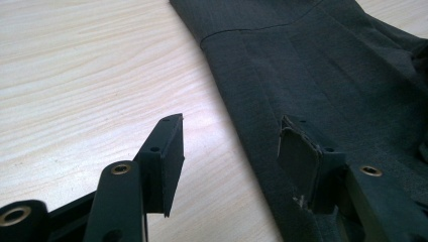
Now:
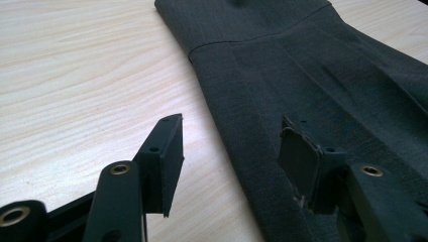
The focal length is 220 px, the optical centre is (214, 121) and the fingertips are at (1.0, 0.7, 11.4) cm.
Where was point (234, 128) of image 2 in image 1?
[243, 113]
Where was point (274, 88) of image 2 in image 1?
[282, 75]
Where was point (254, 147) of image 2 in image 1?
[262, 131]
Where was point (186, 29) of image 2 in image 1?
[197, 19]
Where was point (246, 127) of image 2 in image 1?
[254, 112]
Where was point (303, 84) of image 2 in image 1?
[310, 74]
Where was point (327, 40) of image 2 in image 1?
[337, 31]
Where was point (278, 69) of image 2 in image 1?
[286, 58]
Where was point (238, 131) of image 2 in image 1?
[247, 116]
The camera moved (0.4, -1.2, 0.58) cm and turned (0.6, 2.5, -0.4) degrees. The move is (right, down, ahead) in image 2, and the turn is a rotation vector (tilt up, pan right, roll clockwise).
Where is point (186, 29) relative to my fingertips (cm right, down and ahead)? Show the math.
In image 1: (197, 19)
Lens distortion: small
Corrected for the turn = (197, 19) rotated by (-0.6, -2.5, 0.4) degrees = (188, 21)
Disparity in y = 21 - 29 = -8 px, too small to triangulate
Depth by eye ≈ 24.6 cm
Right of the camera = (x - centre x) * depth / focal length = (186 - 214) * 24.6 / 220 = -3.1 cm
Down from the camera = (y - centre y) * depth / focal length = (29 - 121) * 24.6 / 220 = -10.3 cm
Offset = (right, down, depth) - fingertips = (-3.1, -10.3, 24.6) - (1.0, 0.7, 11.4) = (-4.1, -11.0, 13.2) cm
If I closed now, would that point be between the fingertips? no
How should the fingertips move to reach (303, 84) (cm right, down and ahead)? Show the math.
In image 1: (310, 74)
Lens distortion: small
Corrected for the turn = (310, 74) rotated by (-0.6, -2.5, 0.4) degrees = (299, 78)
Disparity in y = 78 - 84 = -6 px, too small to triangulate
Depth by eye ≈ 22.1 cm
Right of the camera = (x - centre x) * depth / focal length = (303 - 214) * 22.1 / 220 = 8.9 cm
Down from the camera = (y - centre y) * depth / focal length = (84 - 121) * 22.1 / 220 = -3.7 cm
Offset = (right, down, depth) - fingertips = (8.9, -3.7, 22.1) - (1.0, 0.7, 11.4) = (7.9, -4.4, 10.7) cm
If I closed now, would that point be between the fingertips? no
